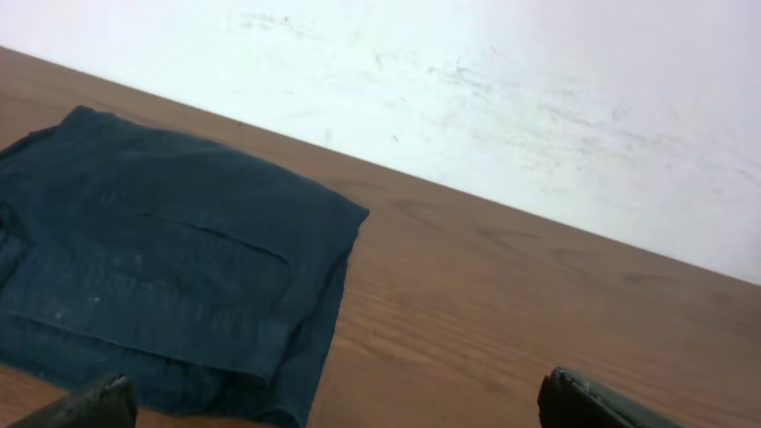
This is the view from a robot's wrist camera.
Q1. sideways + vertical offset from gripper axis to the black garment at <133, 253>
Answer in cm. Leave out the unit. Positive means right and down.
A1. (-12.9, 5.4)

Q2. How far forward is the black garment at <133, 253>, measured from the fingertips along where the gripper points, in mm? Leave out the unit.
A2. 169

